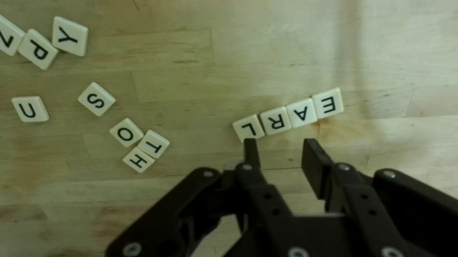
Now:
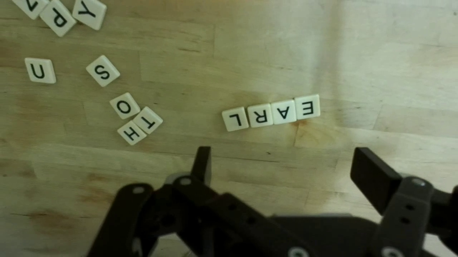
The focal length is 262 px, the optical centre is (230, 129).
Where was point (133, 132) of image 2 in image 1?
[140, 159]
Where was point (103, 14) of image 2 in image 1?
[85, 38]
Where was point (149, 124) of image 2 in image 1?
[156, 148]
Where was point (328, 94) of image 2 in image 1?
[350, 85]
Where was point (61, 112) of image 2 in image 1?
[61, 149]
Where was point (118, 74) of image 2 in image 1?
[113, 100]
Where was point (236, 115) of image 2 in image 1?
[249, 125]
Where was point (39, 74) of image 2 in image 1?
[30, 113]
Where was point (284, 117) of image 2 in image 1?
[303, 118]
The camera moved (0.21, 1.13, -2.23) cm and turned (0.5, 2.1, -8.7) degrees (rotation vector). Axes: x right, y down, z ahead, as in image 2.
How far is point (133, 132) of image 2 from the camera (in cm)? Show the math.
Match in image 1: (140, 159)
Lens distortion: small
With the camera's turn undone = (140, 159) rotated by (-0.5, -2.1, 8.7) degrees = (125, 147)
Shift in y = 147 - 132 = 15 px
Pixels from centre = 147 - 129 = 18 px
Depth = (focal length * move down - pixels from centre * move ahead) / shift = (262 * 1.13 - 18 * (-2.23)) / 15 = (296.06 - (-40.14)) / 15 = 336.2 / 15 = 22.4 cm
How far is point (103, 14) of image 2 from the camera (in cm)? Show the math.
Match in image 1: (85, 38)
Lens distortion: small
With the camera's turn undone = (85, 38) rotated by (-0.5, -2.1, 8.7) degrees = (88, 17)
Shift in x = 88 - 103 = -15 px
Pixels from centre = 88 - 230 = -142 px
Depth = (focal length * move right - pixels from centre * move ahead) / shift = (262 * 0.21 - (-142) * (-2.23)) / (-15) = (55.02 - 316.66) / (-15) = -261.64 / (-15) = 17.4 cm
